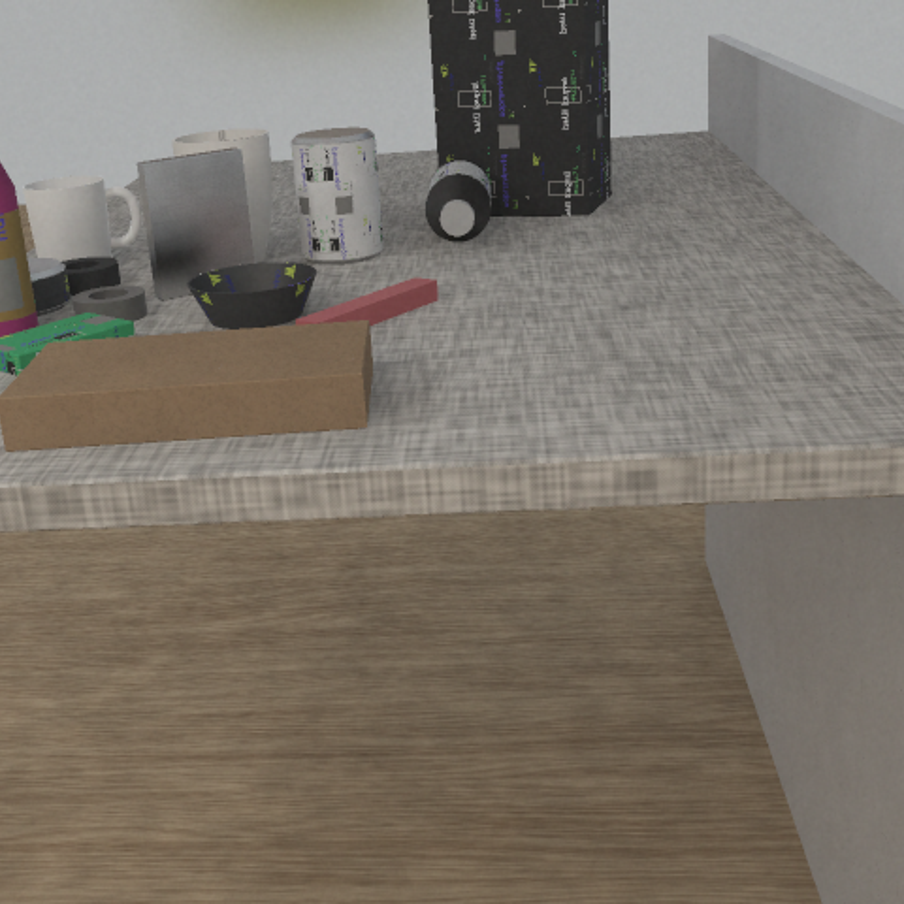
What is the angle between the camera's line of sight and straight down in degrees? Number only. 69
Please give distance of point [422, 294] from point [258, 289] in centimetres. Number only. 13.7
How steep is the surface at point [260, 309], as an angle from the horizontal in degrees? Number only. 65
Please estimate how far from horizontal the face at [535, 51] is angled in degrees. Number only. 90
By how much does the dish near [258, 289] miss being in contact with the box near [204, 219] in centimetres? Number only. 5.8
